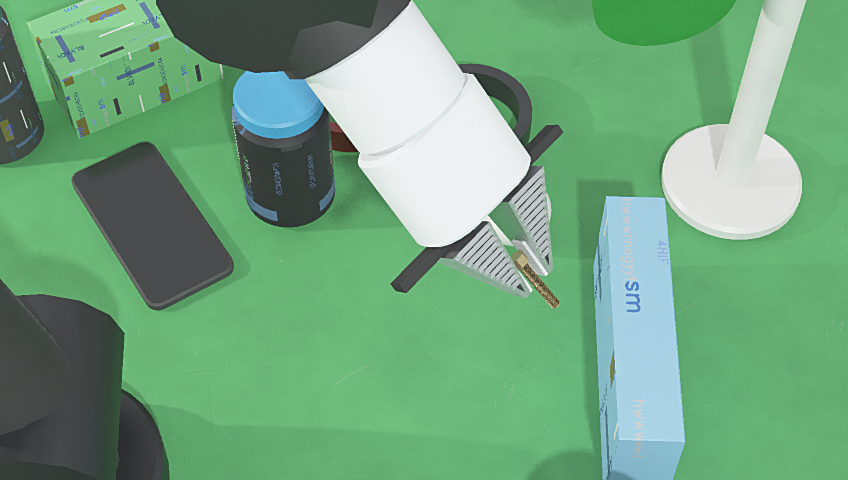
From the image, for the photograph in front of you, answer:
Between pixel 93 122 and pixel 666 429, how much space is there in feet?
1.705

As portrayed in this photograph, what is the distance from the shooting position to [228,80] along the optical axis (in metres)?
1.139

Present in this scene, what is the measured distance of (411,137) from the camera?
689 millimetres

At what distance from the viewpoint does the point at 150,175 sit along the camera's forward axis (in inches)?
42.18

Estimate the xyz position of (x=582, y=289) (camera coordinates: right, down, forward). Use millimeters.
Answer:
(116, 36, 1022)

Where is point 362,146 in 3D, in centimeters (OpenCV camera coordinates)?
(-3.1, -4.7, 70.4)

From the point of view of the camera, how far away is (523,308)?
101.2 cm

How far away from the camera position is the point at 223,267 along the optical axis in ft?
3.354

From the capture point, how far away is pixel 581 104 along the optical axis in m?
1.124

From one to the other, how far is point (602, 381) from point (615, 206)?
0.394 feet

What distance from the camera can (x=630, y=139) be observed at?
1.104 m

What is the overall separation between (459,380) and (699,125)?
30.4 cm

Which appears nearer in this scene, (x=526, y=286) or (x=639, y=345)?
(x=526, y=286)

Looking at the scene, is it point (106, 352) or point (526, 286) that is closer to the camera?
point (526, 286)

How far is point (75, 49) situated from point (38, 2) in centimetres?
15.1

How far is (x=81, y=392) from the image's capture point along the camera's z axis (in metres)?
0.816

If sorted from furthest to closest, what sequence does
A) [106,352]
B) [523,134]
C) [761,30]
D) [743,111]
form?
[523,134]
[743,111]
[761,30]
[106,352]
